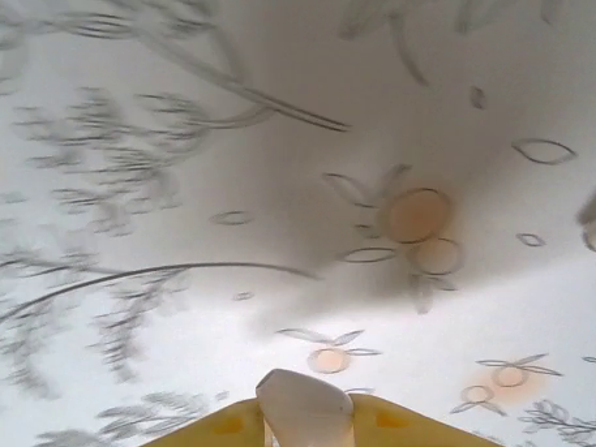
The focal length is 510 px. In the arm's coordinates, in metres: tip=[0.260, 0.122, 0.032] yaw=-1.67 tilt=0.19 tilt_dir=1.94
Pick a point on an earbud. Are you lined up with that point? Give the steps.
Earbud: at (300, 432)
Going straight down, the gripper lands at: (324, 335)
Gap right in the picture: about 0.001 m
Gap up in the picture: about 0.012 m (measured parallel to the ground, though from here the point appears below the landing spot)
Picture right, in the arm's axes = (cos(yaw), sin(yaw)) = (cos(-1.67), sin(-1.67)) = (-0.099, -0.995)
Picture up, in the arm's axes = (-sin(yaw), cos(yaw)) = (0.995, -0.099)
Move = gap right * picture right + gap up * picture up = 0.001 * (-0.099, -0.995) + 0.012 * (0.995, -0.099) = (0.012, -0.002) m
Goal = tip + move = (0.260, 0.122) + (0.012, -0.002) = (0.272, 0.120) m
Length of the move = sqrt(0.012^2 + (-0.002)^2) = 0.012 m
Lined up (within 0.02 m)? 0.012 < 0.02, so yes
